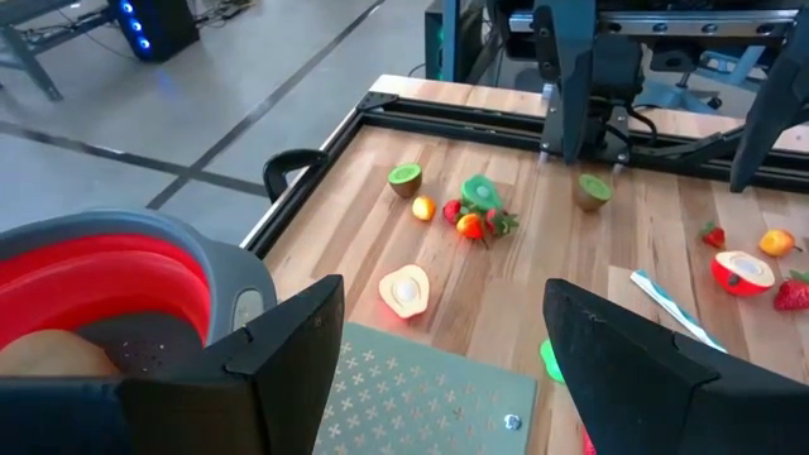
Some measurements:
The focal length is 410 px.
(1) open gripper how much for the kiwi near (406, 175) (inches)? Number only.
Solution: 1.8
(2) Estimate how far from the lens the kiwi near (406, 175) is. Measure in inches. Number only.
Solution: 22.4
